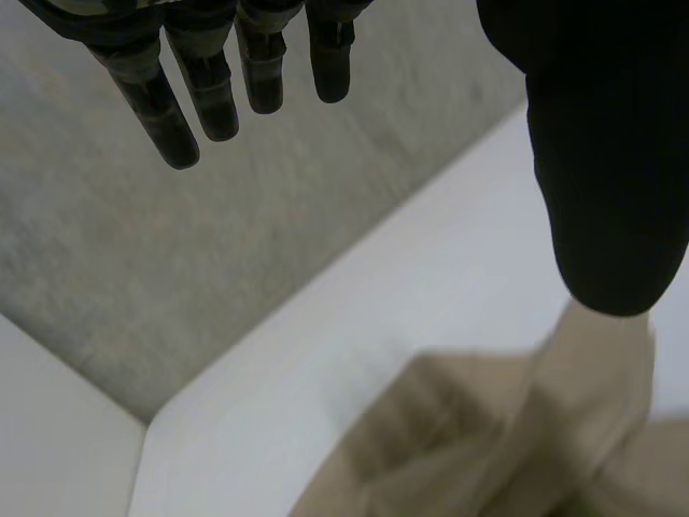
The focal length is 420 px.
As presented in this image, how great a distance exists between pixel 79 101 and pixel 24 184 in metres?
0.133

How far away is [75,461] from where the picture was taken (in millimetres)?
523

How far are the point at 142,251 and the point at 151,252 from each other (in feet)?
0.039

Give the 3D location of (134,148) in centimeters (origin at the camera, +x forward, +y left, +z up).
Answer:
(58.5, 29.5, 15.9)

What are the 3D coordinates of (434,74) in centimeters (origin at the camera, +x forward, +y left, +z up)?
(68.7, -14.5, 30.6)

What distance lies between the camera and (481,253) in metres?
0.460

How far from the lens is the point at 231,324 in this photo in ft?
2.283

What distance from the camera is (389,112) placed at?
0.681m

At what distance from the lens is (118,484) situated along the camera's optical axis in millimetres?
550

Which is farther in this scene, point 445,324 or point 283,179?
point 283,179

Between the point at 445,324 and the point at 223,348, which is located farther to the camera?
the point at 223,348

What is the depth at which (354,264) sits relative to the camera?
624mm

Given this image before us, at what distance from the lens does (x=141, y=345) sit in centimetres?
66.2

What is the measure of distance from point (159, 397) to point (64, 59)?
0.508 m

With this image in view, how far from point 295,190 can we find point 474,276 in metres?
0.337

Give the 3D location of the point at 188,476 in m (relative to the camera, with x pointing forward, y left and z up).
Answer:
(0.497, 0.186, -0.255)

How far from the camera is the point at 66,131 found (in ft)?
1.825

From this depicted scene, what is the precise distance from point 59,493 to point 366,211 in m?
0.555

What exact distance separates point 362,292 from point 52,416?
43.0 cm

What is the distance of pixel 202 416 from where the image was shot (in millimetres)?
573

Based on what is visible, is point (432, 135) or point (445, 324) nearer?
point (445, 324)
